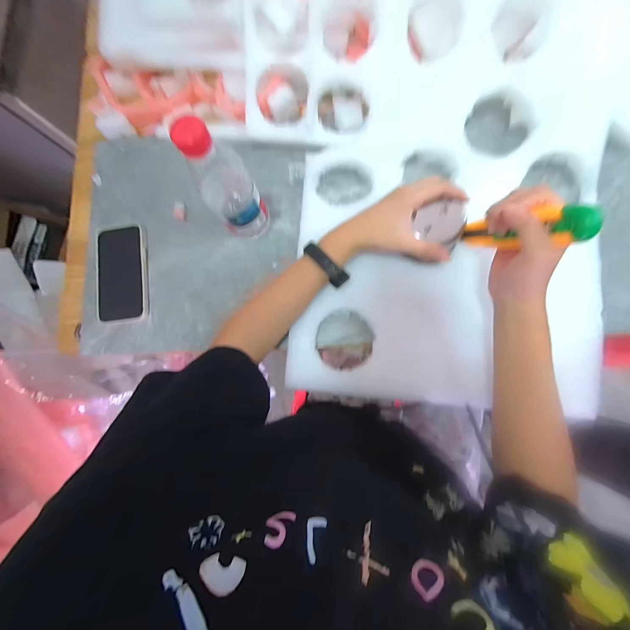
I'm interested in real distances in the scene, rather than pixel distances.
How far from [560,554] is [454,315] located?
21.9cm

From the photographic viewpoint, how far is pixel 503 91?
0.35m

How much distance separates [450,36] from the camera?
1.114 ft

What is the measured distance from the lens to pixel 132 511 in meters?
0.21

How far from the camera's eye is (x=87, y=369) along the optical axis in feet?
1.99

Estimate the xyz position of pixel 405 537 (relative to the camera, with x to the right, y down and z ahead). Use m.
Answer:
(0.100, 0.245, 0.299)

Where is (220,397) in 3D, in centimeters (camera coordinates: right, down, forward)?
(-10.7, 9.4, 30.7)

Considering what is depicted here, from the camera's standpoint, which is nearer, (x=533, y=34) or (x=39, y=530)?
(x=39, y=530)

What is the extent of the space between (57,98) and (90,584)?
0.95m

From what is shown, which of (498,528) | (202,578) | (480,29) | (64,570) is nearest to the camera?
(202,578)

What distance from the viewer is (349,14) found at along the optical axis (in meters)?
0.35

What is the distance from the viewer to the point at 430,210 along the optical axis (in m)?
0.31

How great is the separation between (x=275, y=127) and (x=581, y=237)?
0.38 metres

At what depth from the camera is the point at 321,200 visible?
0.39 m

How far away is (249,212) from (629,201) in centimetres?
49.3

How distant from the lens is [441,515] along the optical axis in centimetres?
30.8

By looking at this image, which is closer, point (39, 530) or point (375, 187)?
point (39, 530)

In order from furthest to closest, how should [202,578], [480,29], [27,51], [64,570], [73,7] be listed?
1. [73,7]
2. [27,51]
3. [480,29]
4. [64,570]
5. [202,578]

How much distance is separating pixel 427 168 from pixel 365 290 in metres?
0.20

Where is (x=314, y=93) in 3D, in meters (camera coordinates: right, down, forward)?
(-0.001, -0.304, 0.373)

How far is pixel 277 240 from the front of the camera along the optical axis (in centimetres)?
40.3

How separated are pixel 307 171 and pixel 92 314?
379 millimetres

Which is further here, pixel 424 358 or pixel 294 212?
pixel 294 212
